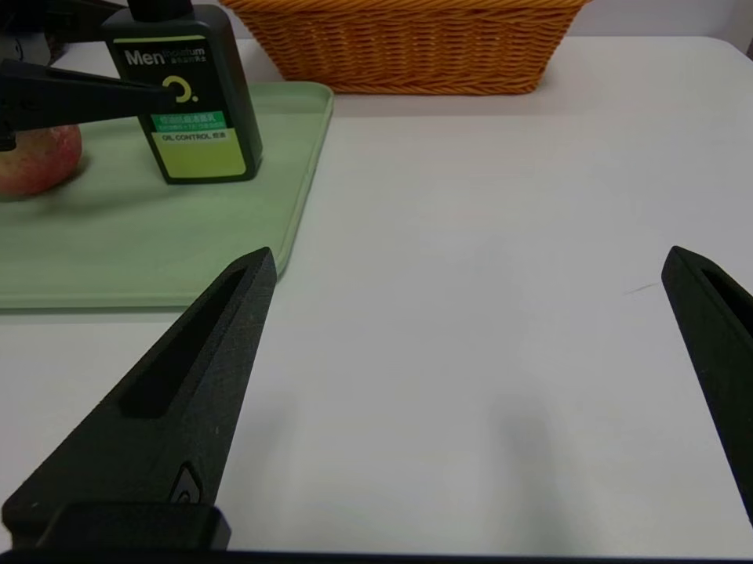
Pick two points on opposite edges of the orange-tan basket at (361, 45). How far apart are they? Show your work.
Real size: about 23.9 cm
Edges: (263, 47), (555, 47)
Apparent size = 555 - 263 = 292 px
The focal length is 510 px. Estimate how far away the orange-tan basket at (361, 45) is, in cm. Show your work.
Depth = focal length * real size / apparent size = 510 * 23.9 / 292 = 41.7 cm
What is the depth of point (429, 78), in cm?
43.4
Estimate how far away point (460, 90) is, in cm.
44.3
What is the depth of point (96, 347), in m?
0.241
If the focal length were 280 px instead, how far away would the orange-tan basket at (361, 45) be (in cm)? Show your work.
Depth = focal length * real size / apparent size = 280 * 23.9 / 292 = 22.9 cm
